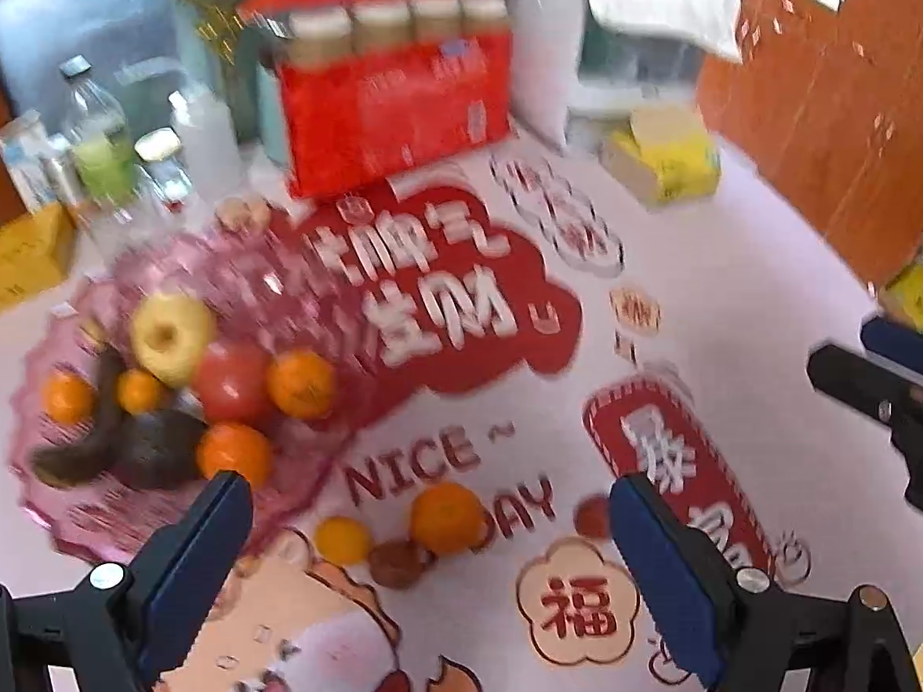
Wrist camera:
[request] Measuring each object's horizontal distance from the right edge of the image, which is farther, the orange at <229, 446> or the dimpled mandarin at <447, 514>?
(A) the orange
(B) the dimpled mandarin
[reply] A
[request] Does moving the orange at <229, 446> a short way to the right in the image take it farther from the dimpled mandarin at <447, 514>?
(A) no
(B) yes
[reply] A
